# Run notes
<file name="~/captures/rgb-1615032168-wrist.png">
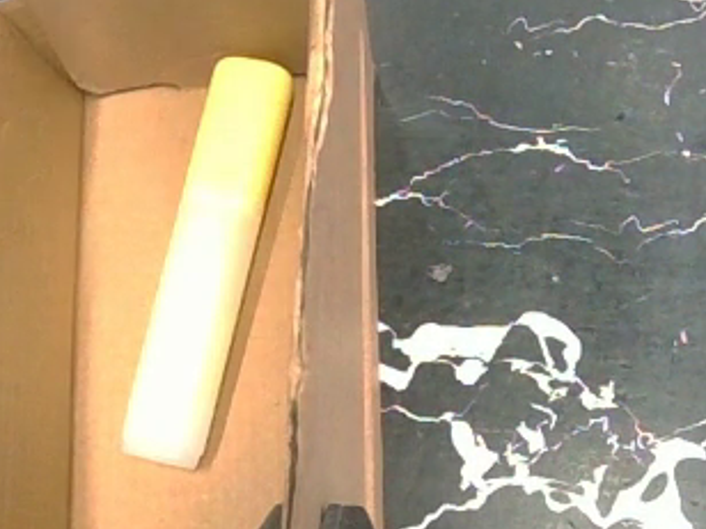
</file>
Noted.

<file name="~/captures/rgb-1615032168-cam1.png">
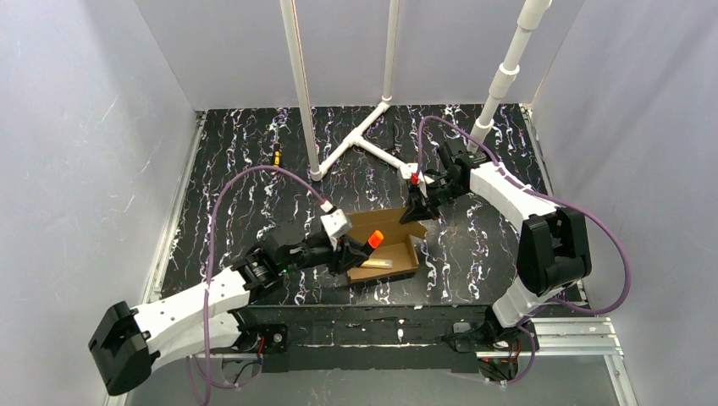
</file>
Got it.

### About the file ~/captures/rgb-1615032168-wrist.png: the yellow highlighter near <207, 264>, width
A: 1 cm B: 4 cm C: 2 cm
C: 2 cm

